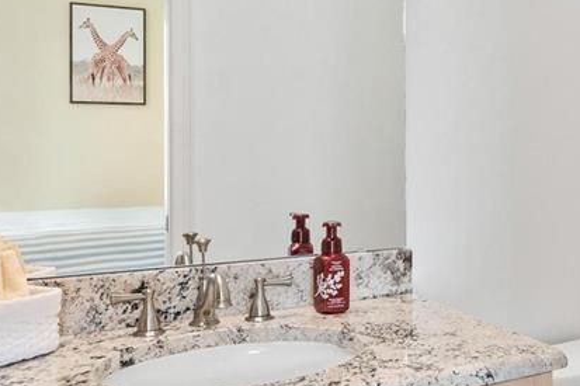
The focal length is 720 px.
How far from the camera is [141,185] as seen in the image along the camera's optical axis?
4.64 ft

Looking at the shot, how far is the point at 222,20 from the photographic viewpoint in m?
1.44

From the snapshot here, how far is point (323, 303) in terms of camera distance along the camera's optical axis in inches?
55.5

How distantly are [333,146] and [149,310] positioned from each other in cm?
49

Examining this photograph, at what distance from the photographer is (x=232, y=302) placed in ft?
4.73

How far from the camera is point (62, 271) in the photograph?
1362 mm

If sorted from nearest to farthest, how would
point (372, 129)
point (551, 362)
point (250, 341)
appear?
1. point (551, 362)
2. point (250, 341)
3. point (372, 129)

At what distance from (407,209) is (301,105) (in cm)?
33

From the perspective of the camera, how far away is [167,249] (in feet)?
4.70

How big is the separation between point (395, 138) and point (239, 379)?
0.60m

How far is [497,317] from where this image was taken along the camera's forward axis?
1.68 m

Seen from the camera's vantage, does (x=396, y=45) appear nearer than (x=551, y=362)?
No

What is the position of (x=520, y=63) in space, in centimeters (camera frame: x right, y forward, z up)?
(56, 167, 31)

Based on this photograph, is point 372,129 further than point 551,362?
Yes

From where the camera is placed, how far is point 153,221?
4.67 ft

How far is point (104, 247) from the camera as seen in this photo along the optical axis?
139 centimetres

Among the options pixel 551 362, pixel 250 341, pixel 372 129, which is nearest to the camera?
pixel 551 362

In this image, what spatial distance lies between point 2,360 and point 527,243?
113 centimetres

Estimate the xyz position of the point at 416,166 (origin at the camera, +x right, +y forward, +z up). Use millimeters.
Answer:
(285, 1589, 60)

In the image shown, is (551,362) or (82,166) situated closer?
(551,362)

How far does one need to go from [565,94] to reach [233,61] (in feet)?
2.75

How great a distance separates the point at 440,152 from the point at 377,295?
352mm

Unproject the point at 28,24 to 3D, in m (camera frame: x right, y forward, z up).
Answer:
(-0.43, 1.34, 0.29)
